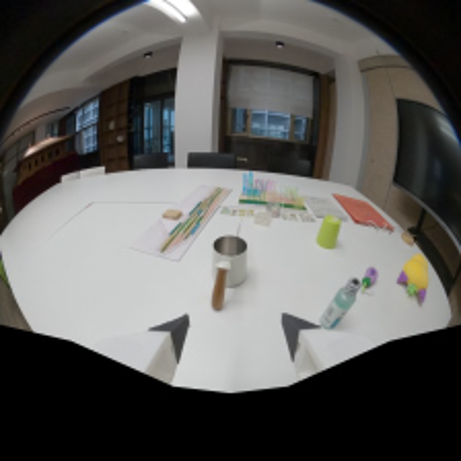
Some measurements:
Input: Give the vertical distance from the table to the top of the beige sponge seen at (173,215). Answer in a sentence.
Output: It reaches 18 millimetres.
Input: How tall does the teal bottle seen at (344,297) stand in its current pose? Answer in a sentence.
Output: It's 118 millimetres tall.
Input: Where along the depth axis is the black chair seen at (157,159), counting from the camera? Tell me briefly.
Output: 1871 millimetres.
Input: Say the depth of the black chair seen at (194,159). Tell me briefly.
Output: Approximately 1680 millimetres.
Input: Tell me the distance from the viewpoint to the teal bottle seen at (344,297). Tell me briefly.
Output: Looks like 240 millimetres.
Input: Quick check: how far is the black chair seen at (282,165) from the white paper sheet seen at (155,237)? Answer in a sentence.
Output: I get 1624 millimetres.
